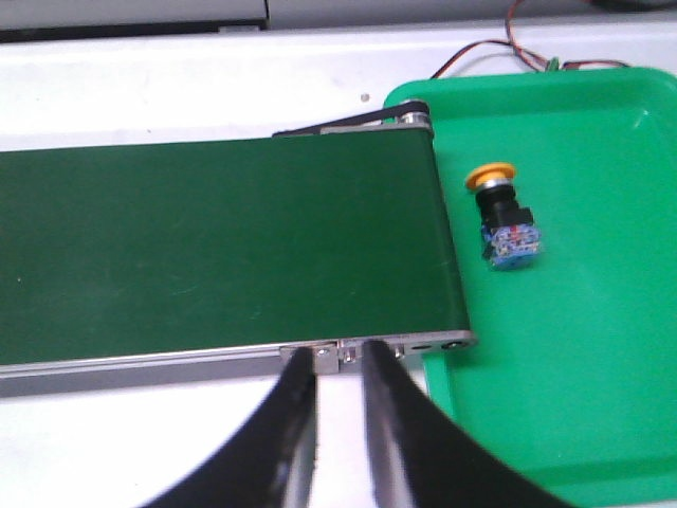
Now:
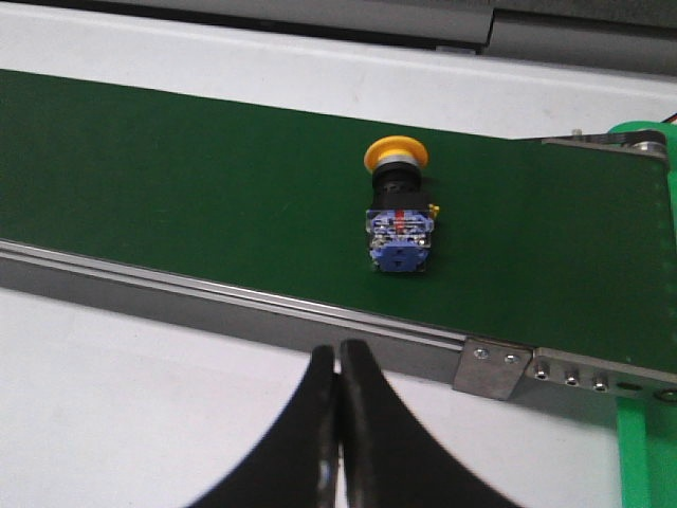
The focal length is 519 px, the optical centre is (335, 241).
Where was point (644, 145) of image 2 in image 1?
[409, 117]
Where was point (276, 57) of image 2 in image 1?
[48, 71]
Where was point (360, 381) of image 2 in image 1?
on the gripper
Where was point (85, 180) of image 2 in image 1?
out of view
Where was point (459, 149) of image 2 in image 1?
[246, 157]
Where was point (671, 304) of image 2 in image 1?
[443, 267]
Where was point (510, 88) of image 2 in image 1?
[298, 62]
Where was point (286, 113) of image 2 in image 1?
[60, 154]
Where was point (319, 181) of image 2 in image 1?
[112, 224]
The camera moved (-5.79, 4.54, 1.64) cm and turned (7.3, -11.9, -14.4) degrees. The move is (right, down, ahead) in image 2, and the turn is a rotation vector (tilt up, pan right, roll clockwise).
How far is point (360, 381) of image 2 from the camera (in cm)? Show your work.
In image 1: it moves with the camera, so can't triangulate
Depth ≈ 9.3 cm
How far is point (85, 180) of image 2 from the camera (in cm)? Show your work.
In image 1: out of view, so can't triangulate
Depth ≈ 34.3 cm
